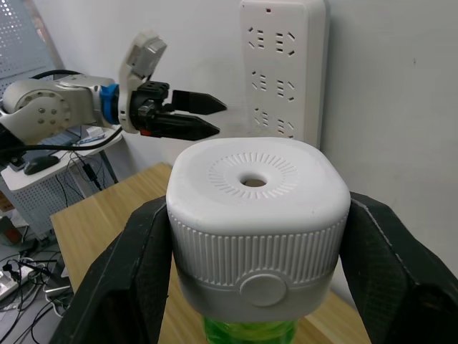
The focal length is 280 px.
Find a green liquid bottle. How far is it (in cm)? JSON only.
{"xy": [246, 331], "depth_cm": 9.1}
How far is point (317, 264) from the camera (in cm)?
7.8
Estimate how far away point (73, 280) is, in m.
0.458
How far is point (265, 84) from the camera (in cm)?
27.8
